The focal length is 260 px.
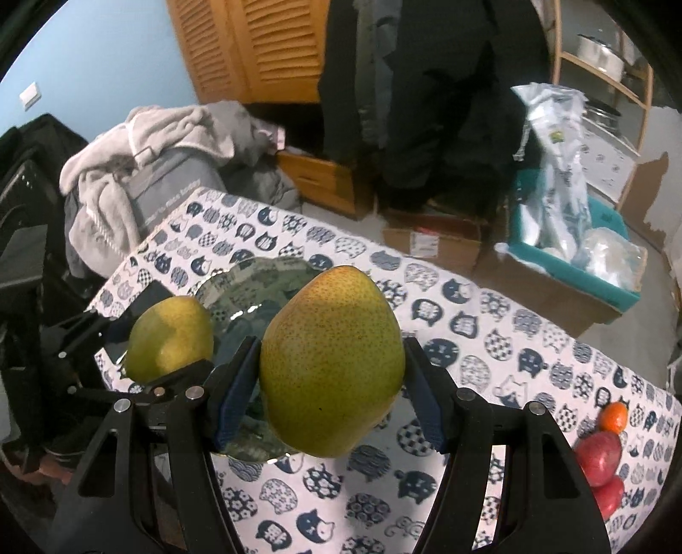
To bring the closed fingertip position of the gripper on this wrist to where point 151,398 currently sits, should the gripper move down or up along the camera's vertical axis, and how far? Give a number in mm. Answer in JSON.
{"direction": "down", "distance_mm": 32}

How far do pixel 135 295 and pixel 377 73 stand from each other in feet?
1.999

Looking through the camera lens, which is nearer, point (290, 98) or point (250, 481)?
point (250, 481)

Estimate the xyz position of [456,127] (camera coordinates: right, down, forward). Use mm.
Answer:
(261, -306, 436)

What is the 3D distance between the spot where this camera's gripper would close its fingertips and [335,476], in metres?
0.170

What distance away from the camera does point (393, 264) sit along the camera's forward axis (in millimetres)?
329

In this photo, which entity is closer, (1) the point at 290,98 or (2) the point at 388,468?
(2) the point at 388,468

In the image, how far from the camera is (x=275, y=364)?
90 mm

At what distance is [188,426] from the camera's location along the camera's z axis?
0.187 ft

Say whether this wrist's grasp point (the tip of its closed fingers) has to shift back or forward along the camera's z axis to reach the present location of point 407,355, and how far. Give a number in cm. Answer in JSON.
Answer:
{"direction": "back", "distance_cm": 2.9}

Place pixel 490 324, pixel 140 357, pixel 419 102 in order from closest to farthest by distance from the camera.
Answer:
pixel 140 357
pixel 490 324
pixel 419 102

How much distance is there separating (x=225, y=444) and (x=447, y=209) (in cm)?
79.6

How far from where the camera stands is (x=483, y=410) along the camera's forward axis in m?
0.062

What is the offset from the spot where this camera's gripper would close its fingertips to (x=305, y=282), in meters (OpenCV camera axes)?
(-0.034, -0.028, 0.221)

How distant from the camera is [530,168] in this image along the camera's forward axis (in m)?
0.419

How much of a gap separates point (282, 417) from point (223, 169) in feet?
2.627

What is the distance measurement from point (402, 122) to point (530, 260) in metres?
0.339

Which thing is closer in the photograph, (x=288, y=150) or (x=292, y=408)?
(x=292, y=408)

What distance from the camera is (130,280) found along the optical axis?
395 millimetres

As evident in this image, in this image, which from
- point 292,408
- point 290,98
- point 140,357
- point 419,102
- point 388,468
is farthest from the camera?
point 290,98

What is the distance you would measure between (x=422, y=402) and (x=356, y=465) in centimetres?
18.2

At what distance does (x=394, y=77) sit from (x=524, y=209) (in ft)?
1.214

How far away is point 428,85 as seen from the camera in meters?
0.334

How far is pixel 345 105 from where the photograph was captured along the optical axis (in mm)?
493

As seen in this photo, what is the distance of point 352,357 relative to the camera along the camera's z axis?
8.4 cm

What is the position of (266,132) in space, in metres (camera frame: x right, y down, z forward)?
(-0.212, -0.474, 0.763)

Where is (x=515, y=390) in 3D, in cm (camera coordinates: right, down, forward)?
(20.6, 12.7, 21.8)
